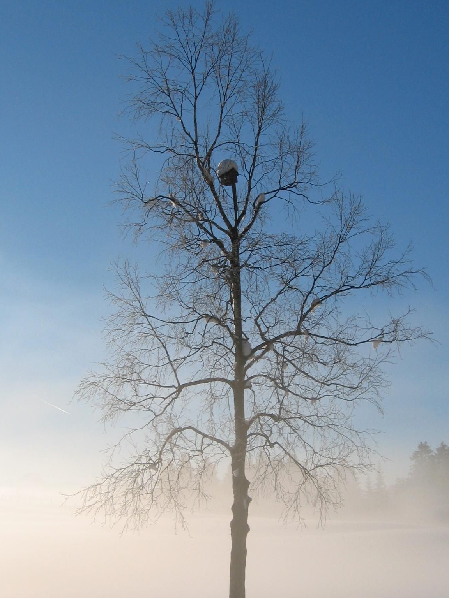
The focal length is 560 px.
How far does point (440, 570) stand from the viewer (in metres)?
34.2

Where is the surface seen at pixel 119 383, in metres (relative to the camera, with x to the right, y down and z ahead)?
(-1.85, 1.49, 9.89)

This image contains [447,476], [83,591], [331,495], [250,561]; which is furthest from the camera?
[447,476]

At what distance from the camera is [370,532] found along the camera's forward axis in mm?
51365

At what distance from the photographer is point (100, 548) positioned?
35.6 metres

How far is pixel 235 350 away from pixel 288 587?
20.8 metres

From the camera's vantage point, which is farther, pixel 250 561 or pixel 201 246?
pixel 250 561

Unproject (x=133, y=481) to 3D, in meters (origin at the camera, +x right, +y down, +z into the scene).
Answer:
(-1.53, 3.08, 9.42)

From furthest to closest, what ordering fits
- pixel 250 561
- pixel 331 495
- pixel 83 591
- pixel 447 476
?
pixel 447 476, pixel 250 561, pixel 83 591, pixel 331 495

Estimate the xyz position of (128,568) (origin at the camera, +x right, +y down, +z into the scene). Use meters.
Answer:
(-5.12, 14.45, 29.62)

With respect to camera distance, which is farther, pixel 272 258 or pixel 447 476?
pixel 447 476

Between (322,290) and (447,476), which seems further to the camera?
(447,476)

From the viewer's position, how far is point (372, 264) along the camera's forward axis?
10.1m

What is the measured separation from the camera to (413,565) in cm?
3629

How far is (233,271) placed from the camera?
10.0 m

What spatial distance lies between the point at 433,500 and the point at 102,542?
33.2m

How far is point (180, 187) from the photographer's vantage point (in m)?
10.8

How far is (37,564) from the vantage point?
29.6m

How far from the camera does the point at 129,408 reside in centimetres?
990

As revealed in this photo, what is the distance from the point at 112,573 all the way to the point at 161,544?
1480cm

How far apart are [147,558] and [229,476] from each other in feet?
88.0

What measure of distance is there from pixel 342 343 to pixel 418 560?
35371 millimetres

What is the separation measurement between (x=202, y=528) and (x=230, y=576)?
49.0m
